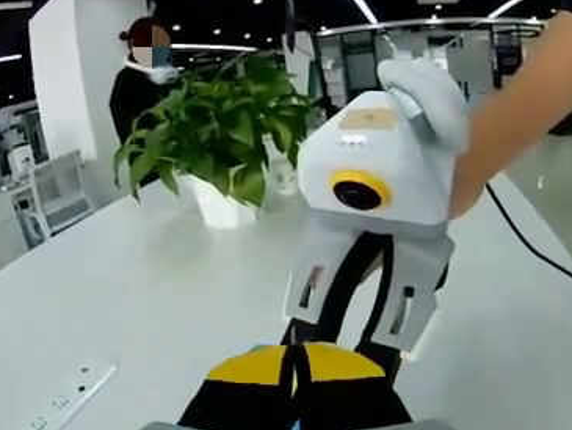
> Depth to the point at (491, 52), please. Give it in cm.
449.8cm.
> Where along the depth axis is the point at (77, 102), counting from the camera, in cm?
About 245.3cm from the camera.
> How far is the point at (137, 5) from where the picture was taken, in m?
About 2.762m from the camera.
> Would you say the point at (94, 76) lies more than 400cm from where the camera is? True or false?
False
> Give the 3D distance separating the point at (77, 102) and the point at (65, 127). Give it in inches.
About 14.1in apart.
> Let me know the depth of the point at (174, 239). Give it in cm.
Roughly 66.4cm from the viewpoint.
